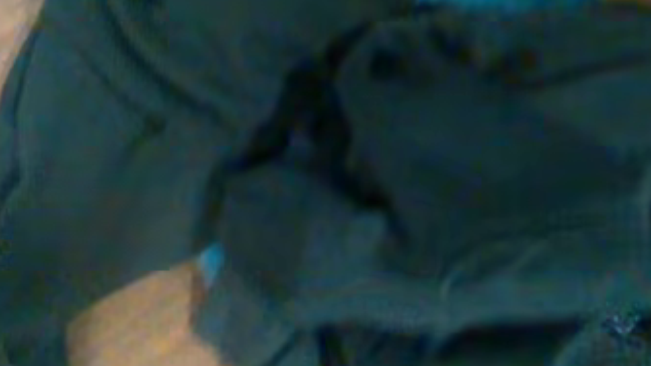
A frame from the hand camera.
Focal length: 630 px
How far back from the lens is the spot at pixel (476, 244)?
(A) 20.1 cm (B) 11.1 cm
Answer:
A
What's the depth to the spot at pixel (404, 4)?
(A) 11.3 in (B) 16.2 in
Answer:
A
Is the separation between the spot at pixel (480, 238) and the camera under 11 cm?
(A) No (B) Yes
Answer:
A
